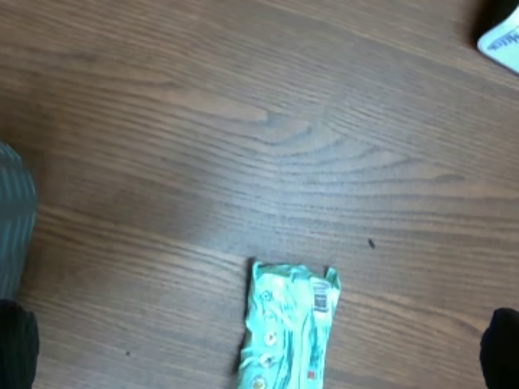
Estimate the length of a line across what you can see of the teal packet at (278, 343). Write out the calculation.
Physical size ≈ 6.5 cm
Edge pixels: (245, 339), (326, 349)
Apparent size = √((326 - 245)² + (349 - 339)²) = 82 px
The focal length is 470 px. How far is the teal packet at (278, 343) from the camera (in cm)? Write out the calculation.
Depth = focal length · physical size / apparent size = 470 · 6.5 / 82 = 37.3 cm
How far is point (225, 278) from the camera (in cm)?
38.7
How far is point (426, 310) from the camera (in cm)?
41.3
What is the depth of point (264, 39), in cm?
39.9
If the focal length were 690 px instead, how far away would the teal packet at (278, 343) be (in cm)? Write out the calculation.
Depth = focal length · physical size / apparent size = 690 · 6.5 / 82 = 54.7 cm
